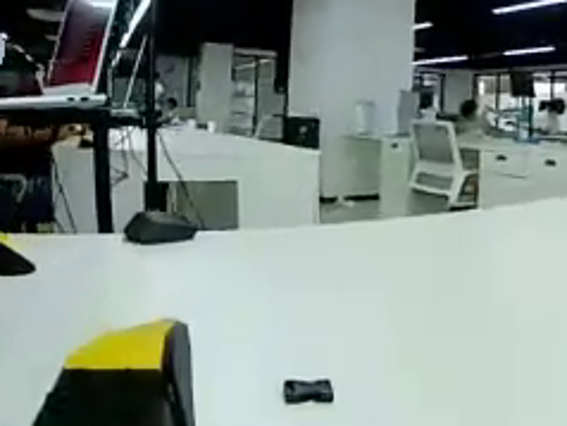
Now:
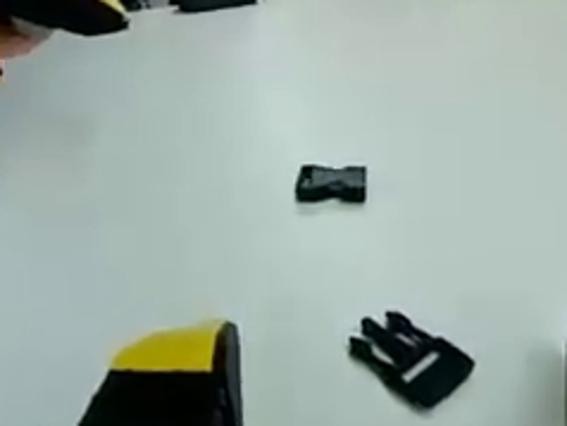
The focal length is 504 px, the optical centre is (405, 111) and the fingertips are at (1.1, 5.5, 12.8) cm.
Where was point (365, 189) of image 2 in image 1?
[332, 393]
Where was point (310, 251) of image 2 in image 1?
out of view
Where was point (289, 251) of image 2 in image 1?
out of view
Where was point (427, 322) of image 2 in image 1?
out of view
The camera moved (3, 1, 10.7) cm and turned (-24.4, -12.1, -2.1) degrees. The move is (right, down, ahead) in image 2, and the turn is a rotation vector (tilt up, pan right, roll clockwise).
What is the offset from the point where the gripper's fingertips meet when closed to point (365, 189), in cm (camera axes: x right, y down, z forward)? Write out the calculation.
In image 1: (332, 393)
Lens distortion: too large to triangulate
Depth by eye: about 19.6 cm
Right of the camera = (x - centre x) * depth / focal length = (365 - 405) * 19.6 / 504 = -1.6 cm
Down from the camera = (y - centre y) * depth / focal length = (189 - 111) * 19.6 / 504 = 3.0 cm
From the fingertips = (right, down, depth) - fingertips = (-1.6, 3.0, 19.6) - (1.1, 5.5, 12.8) = (-2.7, -2.5, 6.8) cm
Is that point where the fingertips would close? no
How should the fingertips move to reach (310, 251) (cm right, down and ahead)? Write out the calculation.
In image 1: out of view, so can't triangulate
Depth by eye: about 16.8 cm
Right of the camera: about -3.3 cm
Down from the camera: about 4.9 cm
From the fingertips = (right, down, depth) - fingertips = (-3.3, 4.9, 16.8) - (1.1, 5.5, 12.8) = (-4.4, -0.6, 4.0) cm
Is that point where the fingertips would close? no
